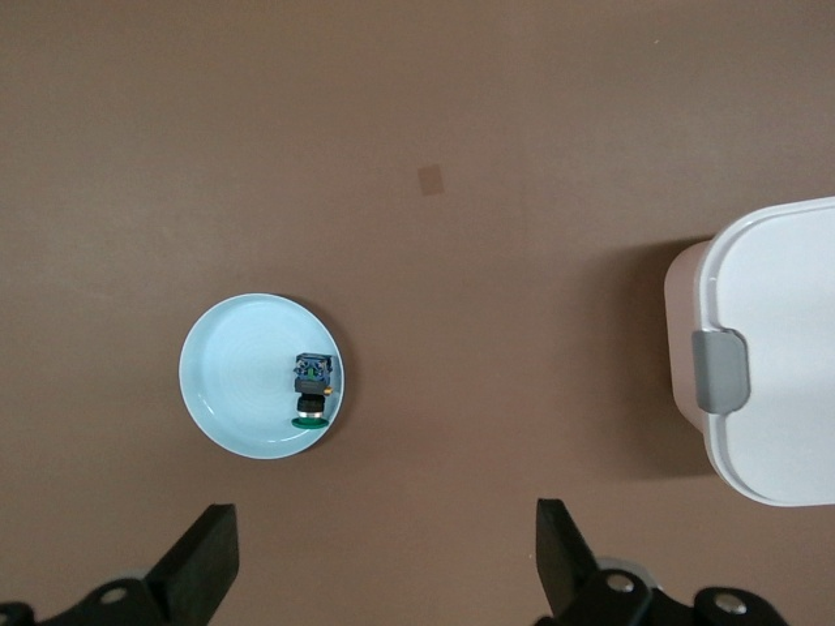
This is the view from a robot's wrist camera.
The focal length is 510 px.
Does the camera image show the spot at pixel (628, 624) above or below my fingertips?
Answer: below
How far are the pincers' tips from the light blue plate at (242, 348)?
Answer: 0.444 m
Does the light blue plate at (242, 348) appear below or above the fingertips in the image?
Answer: above
